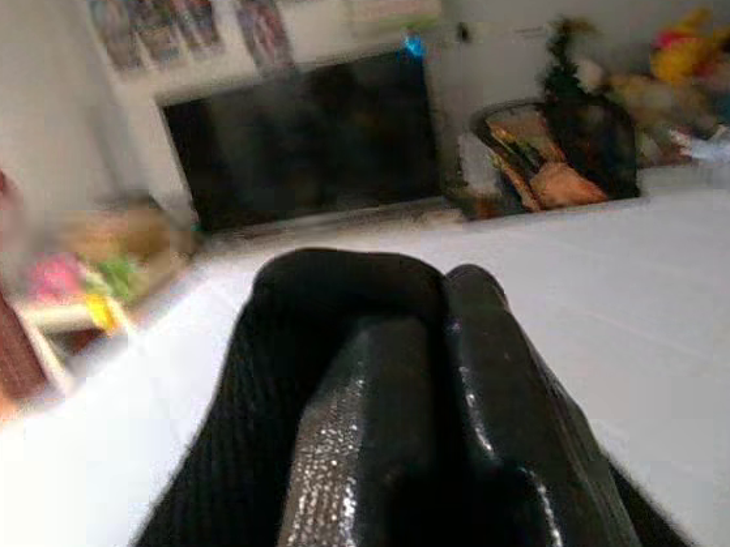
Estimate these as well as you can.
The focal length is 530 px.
<question>For pixel 71,533 and pixel 274,426, which is farther from the camera?</question>
<answer>Pixel 71,533</answer>
<question>What's the z-distance of pixel 90,447 from the camera?</question>
<answer>444 millimetres</answer>
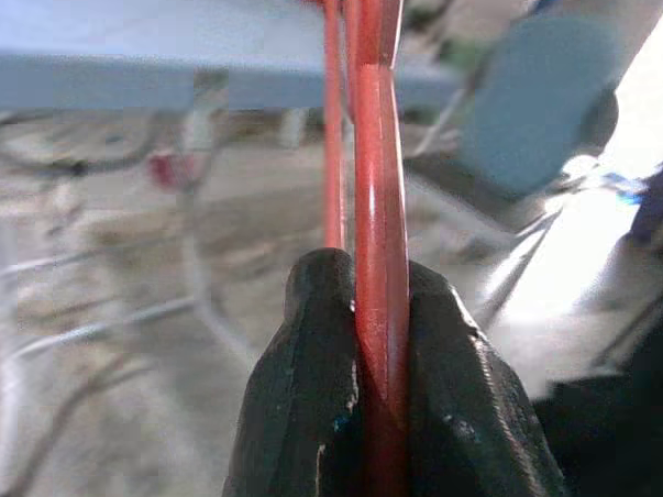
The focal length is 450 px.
<question>For pixel 411,391 and pixel 69,468, which is farther from the camera?</question>
<answer>Pixel 69,468</answer>
<question>What's the z-distance of pixel 384,284 from the camera?</question>
<answer>71 millimetres</answer>
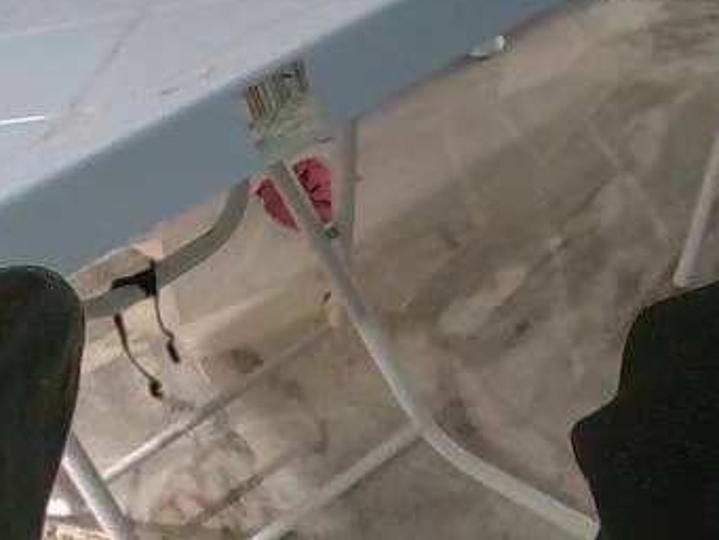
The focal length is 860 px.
<question>For pixel 707,214 and pixel 66,315, which is farther from the camera?</question>
<answer>Pixel 707,214</answer>
<question>What's the z-distance of pixel 456,376 from the camera?</question>
<answer>1200 millimetres</answer>
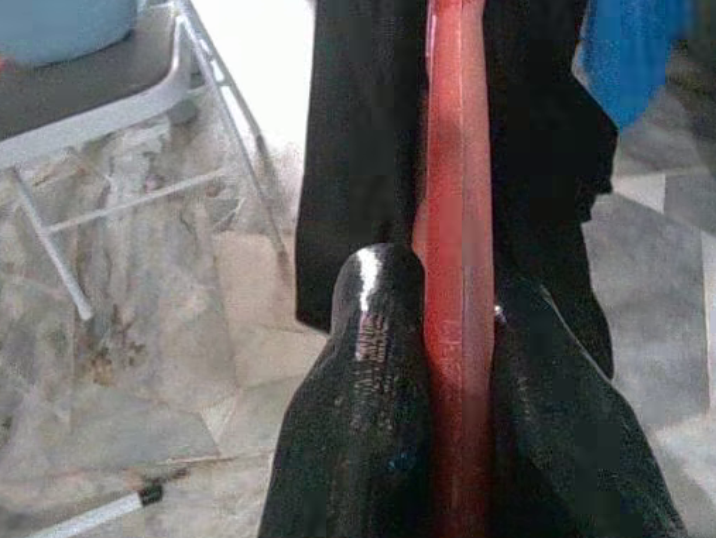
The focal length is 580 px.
<question>For pixel 245,338 and the red bar at 458,187, which is farther from the camera?</question>
<answer>Pixel 245,338</answer>
<question>What's the z-distance of pixel 434,492 from the camera?</question>
<answer>63 millimetres</answer>
